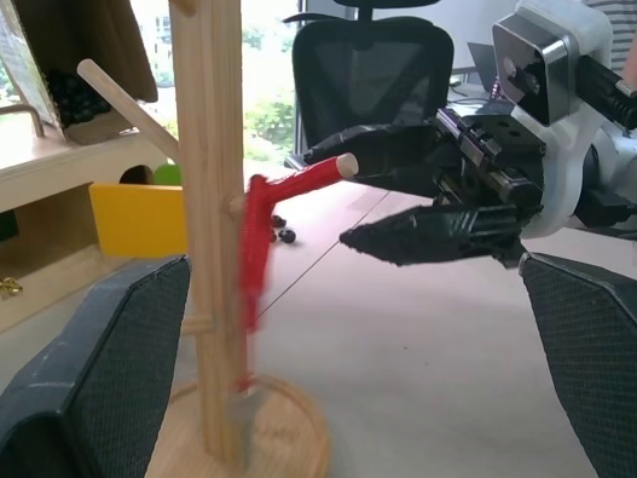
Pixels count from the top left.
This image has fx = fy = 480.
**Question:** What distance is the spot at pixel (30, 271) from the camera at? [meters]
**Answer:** The spot at pixel (30, 271) appears at a camera distance of 0.431 m.

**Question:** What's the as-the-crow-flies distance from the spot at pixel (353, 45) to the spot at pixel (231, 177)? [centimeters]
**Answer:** Straight-line distance, the spot at pixel (353, 45) to the spot at pixel (231, 177): 113.9 cm.

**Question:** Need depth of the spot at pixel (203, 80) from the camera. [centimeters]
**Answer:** From where the picture was taken, the spot at pixel (203, 80) is about 17.8 cm away.

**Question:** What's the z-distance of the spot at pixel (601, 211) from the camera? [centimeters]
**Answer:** Looking through the camera, the spot at pixel (601, 211) is about 24.2 cm away.

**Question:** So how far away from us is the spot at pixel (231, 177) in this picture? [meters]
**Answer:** Measured from the camera, the spot at pixel (231, 177) is 0.197 m away.

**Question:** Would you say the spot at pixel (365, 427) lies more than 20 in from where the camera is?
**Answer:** No

